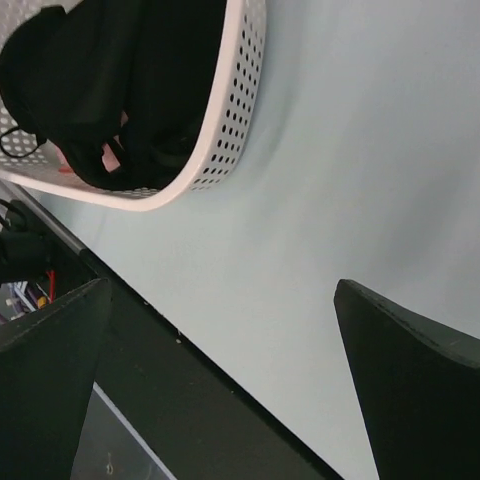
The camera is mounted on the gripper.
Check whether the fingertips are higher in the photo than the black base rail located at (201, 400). yes
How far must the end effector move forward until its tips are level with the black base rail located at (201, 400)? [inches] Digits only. 1.4
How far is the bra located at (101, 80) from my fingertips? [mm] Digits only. 249
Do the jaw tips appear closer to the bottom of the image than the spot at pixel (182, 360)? no
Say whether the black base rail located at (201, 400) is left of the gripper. yes
